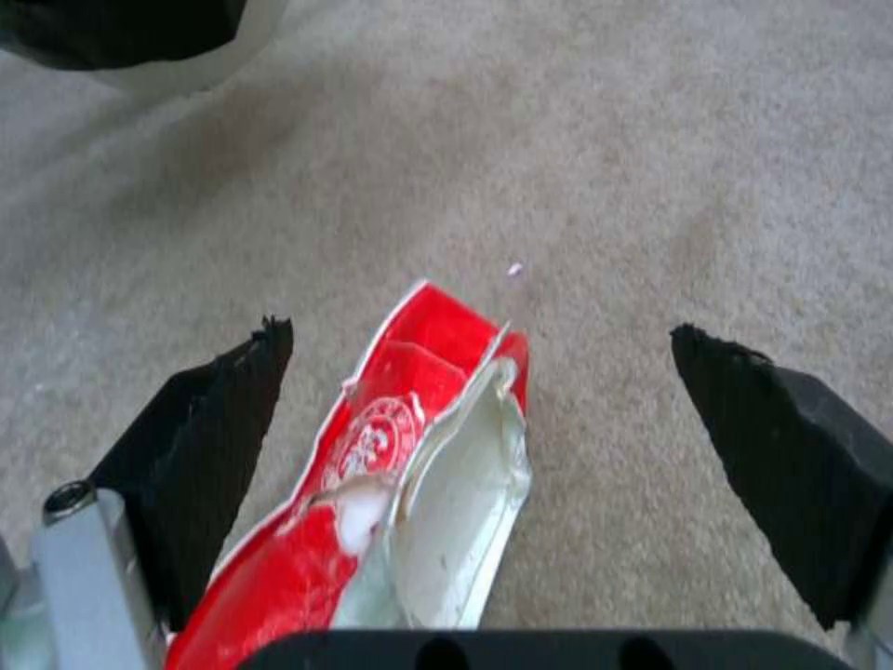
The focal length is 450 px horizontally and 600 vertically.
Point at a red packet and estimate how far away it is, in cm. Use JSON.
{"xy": [389, 536], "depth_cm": 11.4}
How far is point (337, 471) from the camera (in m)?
0.167
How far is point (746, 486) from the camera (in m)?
0.095
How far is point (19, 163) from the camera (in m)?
0.351
